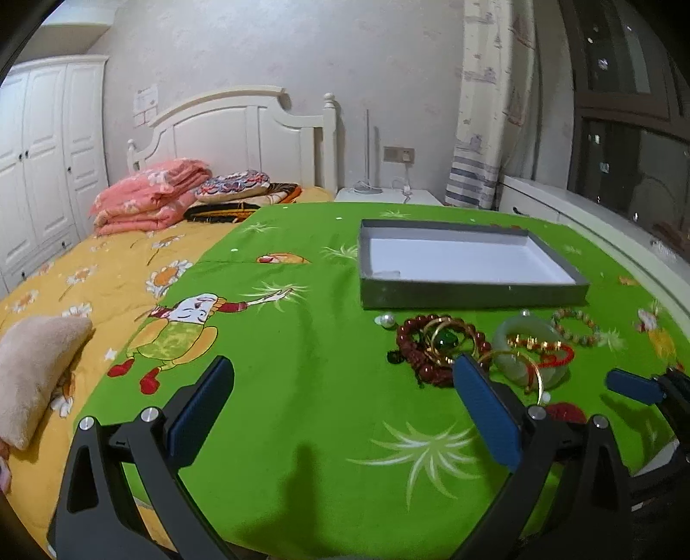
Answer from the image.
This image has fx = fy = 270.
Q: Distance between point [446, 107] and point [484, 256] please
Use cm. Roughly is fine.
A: About 134 cm apart.
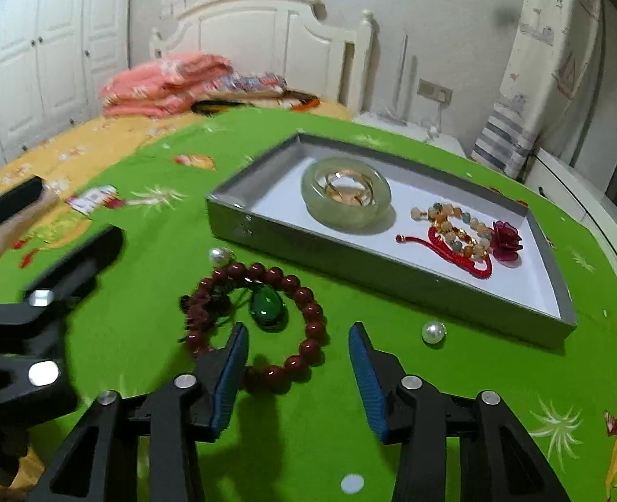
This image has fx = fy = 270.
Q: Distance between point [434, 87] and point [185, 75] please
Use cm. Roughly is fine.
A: About 124 cm apart.
